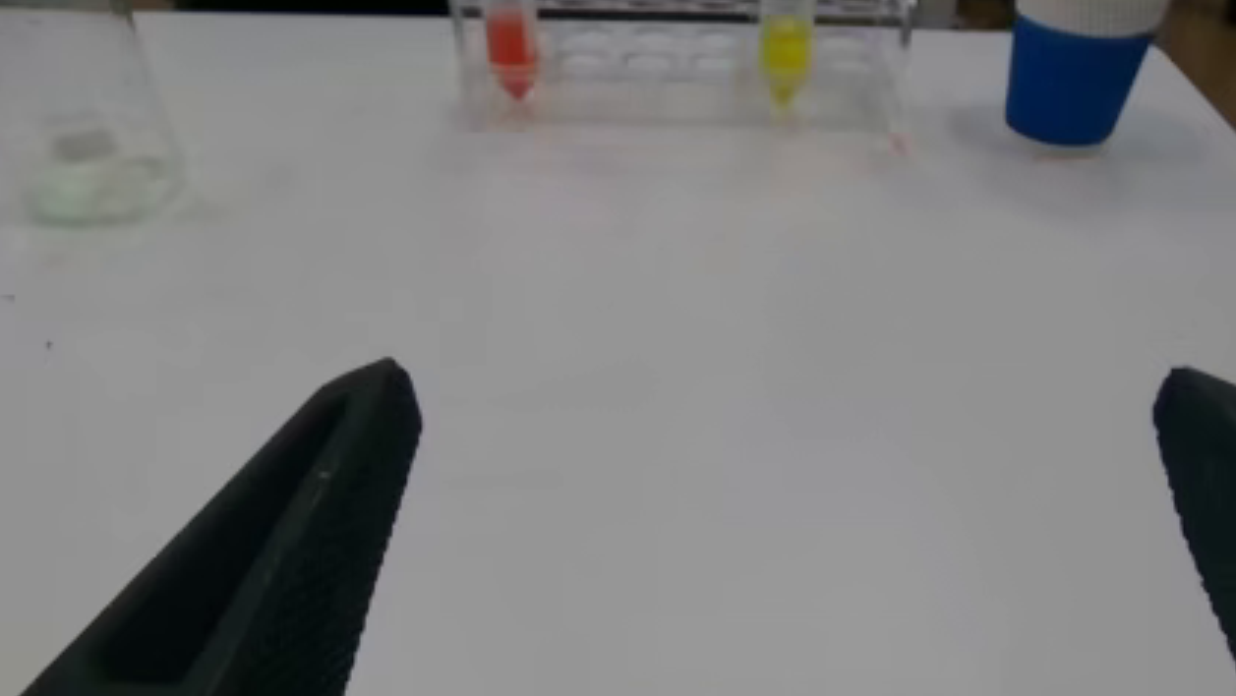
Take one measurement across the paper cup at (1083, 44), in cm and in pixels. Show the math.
Real size ≈ 6.4 cm
Edges: (1015, 38), (1147, 50)
Size in pixels = √((1147 − 1015)² + (50 − 38)²) = 133 px
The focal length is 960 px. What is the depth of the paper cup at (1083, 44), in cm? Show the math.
Depth = focal length × real size / size in pixels = 960 × 6.4 / 133 = 46.2 cm
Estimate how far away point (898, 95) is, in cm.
52.7
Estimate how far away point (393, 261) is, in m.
0.426
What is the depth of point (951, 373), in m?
0.375
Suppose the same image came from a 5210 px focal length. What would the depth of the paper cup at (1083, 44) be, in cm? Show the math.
Depth = focal length × real size / size in pixels = 5210 × 6.4 / 133 = 250.7 cm
